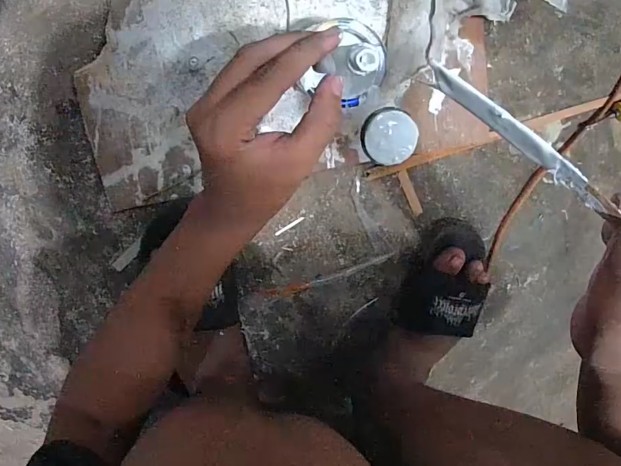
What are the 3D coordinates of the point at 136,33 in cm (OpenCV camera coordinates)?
(-16.0, -18.0, 33.3)

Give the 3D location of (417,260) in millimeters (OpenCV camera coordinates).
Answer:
(126, 33, 490)

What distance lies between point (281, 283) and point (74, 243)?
0.241m

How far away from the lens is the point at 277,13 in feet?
1.139

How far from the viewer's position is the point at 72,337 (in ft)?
1.493

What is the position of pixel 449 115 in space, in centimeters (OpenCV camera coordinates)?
(14.6, -12.3, 41.9)

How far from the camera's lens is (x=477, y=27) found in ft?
1.242

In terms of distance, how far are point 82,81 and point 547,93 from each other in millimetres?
512

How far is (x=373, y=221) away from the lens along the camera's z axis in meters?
0.465

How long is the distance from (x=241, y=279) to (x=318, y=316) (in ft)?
0.349

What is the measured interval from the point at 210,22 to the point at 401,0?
176 millimetres

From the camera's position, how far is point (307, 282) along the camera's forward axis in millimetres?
487

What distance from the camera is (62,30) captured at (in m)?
0.322

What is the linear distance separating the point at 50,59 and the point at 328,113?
11.59 inches

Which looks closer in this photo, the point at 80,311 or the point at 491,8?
the point at 491,8

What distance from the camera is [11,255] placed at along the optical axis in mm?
398

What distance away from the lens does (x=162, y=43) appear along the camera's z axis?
1.124ft

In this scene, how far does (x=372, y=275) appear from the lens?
0.498 m

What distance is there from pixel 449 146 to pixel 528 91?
0.407 ft
